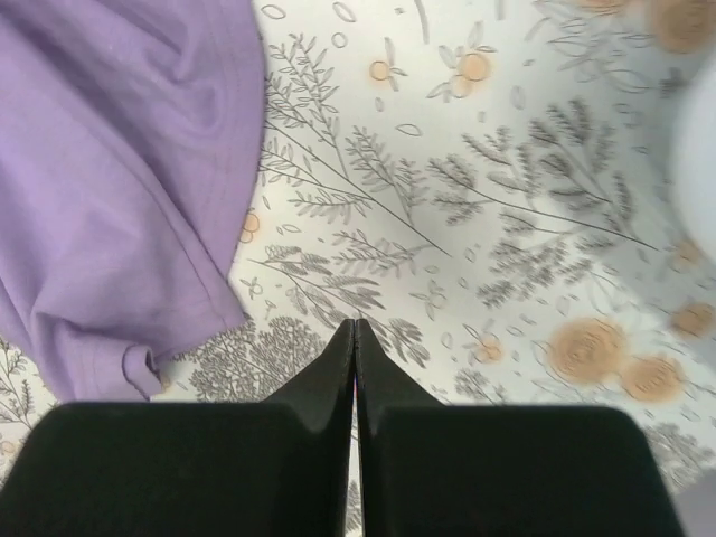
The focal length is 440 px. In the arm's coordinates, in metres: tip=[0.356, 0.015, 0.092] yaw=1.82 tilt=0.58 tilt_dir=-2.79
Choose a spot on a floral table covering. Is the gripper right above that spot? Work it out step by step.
Floral table covering: at (463, 190)
Spot straight below the gripper: (367, 262)
Offset right in the image ≈ 0.047 m
Offset up in the image ≈ 0.038 m
Image right, in the arm's axes = (cos(yaw), sin(yaw)) = (cos(1.82), sin(1.82)) = (-0.247, 0.969)
Image up, in the arm's axes = (-sin(yaw), cos(yaw)) = (-0.969, -0.247)
Move = offset right × image right + offset up × image up = 0.047 × (-0.247, 0.969) + 0.038 × (-0.969, -0.247) = (-0.048, 0.036) m
Target = tip + move = (0.356, 0.015) + (-0.048, 0.036) = (0.308, 0.051) m
Length of the move = √((-0.048)² + 0.036²) = 0.060 m
Lined up (within 0.02 m)? 0.060 ≥ 0.02, so no
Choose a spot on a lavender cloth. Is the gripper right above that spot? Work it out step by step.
Lavender cloth: at (132, 97)
Spot straight below the gripper: (367, 262)
Offset right in the image ≈ -0.115 m
Offset up in the image ≈ 0.081 m
Image right, in the arm's axes = (cos(yaw), sin(yaw)) = (cos(1.82), sin(1.82)) = (-0.247, 0.969)
Image up, in the arm's axes = (-sin(yaw), cos(yaw)) = (-0.969, -0.247)
Move = offset right × image right + offset up × image up = -0.115 × (-0.247, 0.969) + 0.081 × (-0.969, -0.247) = (-0.050, -0.131) m
Target = tip + move = (0.356, 0.015) + (-0.050, -0.131) = (0.306, -0.116) m
Length of the move = √((-0.050)² + (-0.131)²) = 0.140 m
Lined up (within 0.02 m)? 0.140 ≥ 0.02, so no
